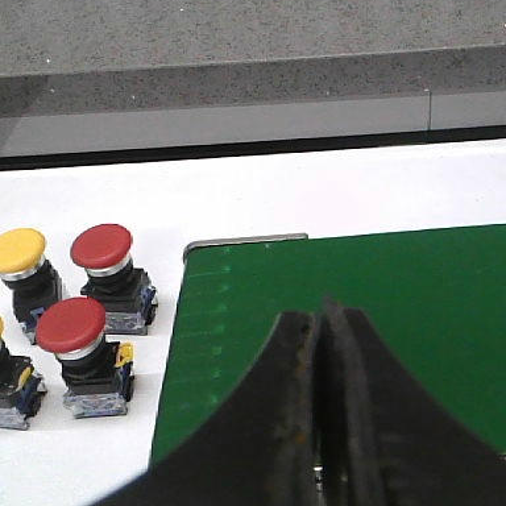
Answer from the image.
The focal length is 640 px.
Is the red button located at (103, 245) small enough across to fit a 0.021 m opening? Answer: Nope.
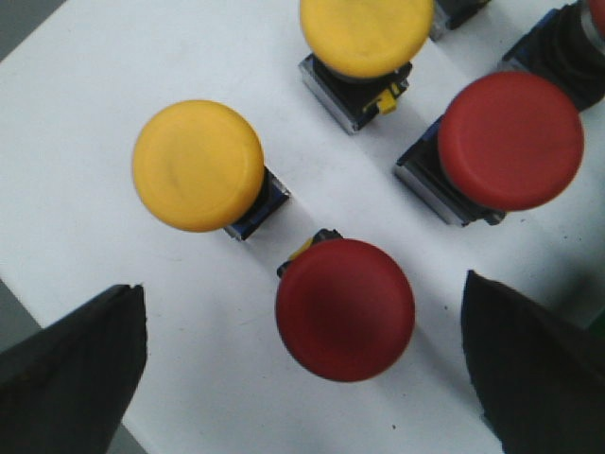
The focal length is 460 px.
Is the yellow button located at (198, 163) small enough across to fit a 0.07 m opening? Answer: Yep.
